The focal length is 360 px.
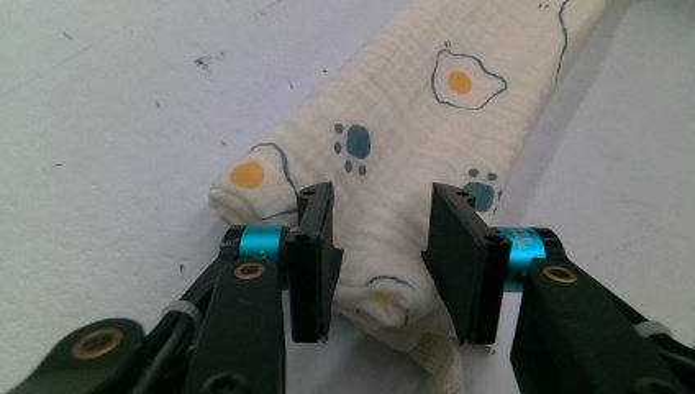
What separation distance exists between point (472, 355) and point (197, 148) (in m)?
0.12

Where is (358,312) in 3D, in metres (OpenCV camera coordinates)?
(0.003, 0.029, 0.090)

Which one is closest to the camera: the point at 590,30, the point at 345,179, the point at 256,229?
the point at 256,229

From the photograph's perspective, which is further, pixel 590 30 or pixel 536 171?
pixel 590 30

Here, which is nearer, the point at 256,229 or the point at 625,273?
the point at 256,229

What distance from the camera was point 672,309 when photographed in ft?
0.39

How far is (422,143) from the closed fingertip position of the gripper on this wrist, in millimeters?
34

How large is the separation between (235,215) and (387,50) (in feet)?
0.30

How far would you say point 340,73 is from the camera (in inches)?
5.25

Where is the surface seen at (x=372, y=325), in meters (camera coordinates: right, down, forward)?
(0.006, 0.033, 0.090)

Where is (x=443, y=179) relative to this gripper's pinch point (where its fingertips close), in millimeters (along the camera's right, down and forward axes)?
(22, -13, 3)

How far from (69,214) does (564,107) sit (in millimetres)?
198

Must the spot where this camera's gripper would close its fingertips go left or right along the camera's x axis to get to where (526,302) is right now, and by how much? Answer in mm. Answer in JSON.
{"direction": "right", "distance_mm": 25}

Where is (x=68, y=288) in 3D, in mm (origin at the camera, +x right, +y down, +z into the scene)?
(-82, 27, 104)

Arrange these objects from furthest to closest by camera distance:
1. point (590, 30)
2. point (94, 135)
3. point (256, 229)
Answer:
1. point (590, 30)
2. point (94, 135)
3. point (256, 229)

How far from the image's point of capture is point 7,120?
12.8 cm

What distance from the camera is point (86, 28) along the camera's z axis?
6.00 inches

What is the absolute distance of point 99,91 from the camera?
0.452 feet

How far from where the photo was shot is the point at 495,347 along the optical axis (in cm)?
10.8

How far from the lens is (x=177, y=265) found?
0.11 metres

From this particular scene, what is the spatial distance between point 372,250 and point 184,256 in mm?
60

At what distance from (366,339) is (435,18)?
0.14 m

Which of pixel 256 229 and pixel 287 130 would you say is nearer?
pixel 256 229

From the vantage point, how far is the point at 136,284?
106 mm

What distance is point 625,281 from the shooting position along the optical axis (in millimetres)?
123

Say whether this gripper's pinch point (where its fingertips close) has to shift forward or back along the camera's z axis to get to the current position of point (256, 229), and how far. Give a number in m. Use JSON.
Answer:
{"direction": "back", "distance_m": 0.031}

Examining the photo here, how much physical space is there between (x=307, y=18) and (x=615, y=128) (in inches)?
5.87
